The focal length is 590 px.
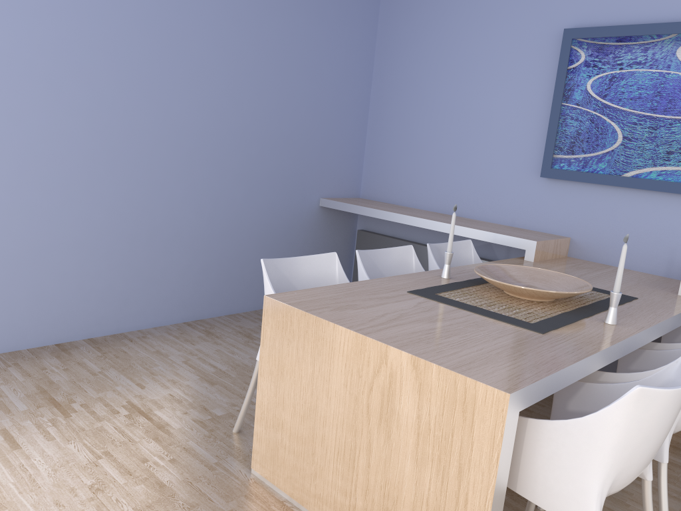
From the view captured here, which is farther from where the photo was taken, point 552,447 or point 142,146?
point 142,146

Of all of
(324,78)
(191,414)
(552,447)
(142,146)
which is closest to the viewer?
(552,447)

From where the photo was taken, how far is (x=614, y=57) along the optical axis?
3.40 meters

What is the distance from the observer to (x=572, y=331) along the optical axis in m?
2.10

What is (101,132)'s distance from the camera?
3319 millimetres

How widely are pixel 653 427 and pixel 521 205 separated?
2590mm

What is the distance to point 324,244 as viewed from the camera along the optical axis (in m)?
4.77

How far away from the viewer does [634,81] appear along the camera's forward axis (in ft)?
10.9

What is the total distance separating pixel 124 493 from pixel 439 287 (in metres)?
1.46

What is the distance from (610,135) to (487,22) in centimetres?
120

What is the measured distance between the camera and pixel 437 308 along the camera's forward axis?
2220 millimetres

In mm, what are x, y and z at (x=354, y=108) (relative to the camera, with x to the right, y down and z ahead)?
(109, -1168, 4696)

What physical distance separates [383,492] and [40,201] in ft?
7.96

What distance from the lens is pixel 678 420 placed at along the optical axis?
6.40ft

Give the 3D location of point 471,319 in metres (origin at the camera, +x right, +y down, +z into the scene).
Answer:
(0.47, 0.23, 2.12)

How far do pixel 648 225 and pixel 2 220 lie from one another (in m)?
3.54

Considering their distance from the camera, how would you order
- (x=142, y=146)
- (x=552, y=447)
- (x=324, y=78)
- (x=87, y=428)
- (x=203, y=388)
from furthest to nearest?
(x=324, y=78) > (x=142, y=146) > (x=203, y=388) > (x=87, y=428) > (x=552, y=447)

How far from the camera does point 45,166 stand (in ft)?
10.3

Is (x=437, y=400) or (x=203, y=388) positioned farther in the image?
(x=203, y=388)

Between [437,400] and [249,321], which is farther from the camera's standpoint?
[249,321]

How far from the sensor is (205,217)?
392 cm

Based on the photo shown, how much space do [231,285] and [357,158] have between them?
1514mm

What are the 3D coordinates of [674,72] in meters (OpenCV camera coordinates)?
(1.81, -0.99, 3.19)
